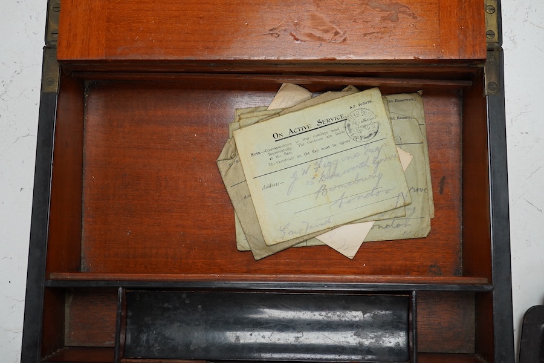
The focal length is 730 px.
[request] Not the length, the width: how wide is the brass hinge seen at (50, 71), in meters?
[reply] 0.013 meters
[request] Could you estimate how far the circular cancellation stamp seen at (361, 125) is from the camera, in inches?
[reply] I'd estimate 22.4 inches.
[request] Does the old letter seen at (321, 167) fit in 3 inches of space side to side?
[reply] no
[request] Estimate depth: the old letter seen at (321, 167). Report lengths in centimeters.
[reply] It's roughly 56.7 centimeters from the lens.
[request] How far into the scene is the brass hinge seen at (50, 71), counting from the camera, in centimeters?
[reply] Close to 54.6 centimeters.
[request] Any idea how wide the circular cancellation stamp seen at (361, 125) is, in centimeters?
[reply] Roughly 2.7 centimeters.
